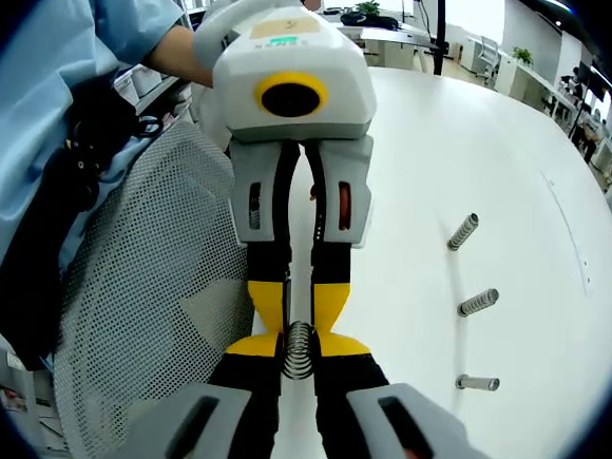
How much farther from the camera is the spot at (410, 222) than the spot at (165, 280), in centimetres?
6.4 cm.

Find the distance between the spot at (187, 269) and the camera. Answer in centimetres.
20.7 cm.

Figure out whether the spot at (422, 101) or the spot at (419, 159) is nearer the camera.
The spot at (419, 159).

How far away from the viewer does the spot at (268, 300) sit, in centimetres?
12.0 cm.

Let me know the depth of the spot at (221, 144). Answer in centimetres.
91.6 cm.

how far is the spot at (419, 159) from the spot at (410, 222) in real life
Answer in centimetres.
12.3 cm.

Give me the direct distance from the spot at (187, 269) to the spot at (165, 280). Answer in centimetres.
2.8 cm.

